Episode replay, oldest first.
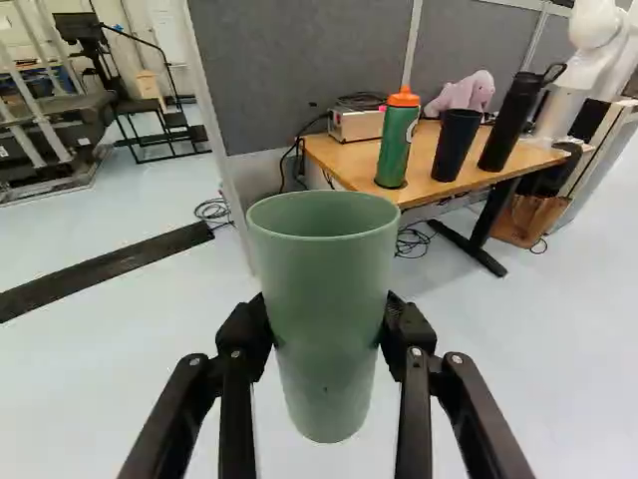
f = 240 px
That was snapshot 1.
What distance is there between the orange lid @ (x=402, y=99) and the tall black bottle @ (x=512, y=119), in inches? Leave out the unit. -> 13.3
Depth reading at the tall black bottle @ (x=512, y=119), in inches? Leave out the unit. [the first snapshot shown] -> 23.7
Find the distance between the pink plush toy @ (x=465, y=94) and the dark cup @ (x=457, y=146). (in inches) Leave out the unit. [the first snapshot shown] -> 23.9
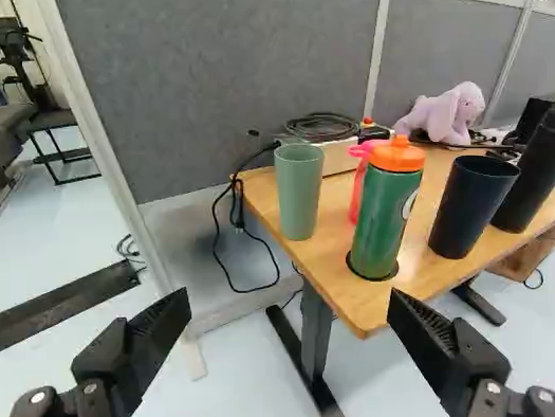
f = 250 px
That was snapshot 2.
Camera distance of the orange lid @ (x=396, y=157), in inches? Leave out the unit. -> 12.1
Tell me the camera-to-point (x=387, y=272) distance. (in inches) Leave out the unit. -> 15.2
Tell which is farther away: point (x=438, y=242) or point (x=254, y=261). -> point (x=254, y=261)
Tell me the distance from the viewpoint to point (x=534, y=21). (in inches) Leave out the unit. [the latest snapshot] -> 44.3
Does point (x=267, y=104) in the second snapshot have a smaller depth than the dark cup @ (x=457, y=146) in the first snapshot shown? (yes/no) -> no
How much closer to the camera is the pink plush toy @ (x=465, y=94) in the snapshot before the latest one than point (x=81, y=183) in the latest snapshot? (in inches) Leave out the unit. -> 57.6
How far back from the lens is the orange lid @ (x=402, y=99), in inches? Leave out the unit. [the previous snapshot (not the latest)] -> 19.3
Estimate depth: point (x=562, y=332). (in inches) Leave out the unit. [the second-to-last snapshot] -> 40.7
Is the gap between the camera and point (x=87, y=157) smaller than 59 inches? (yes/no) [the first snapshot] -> no
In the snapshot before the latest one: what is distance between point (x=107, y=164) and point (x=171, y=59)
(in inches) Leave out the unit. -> 122.8
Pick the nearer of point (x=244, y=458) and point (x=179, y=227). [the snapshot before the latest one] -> point (x=244, y=458)
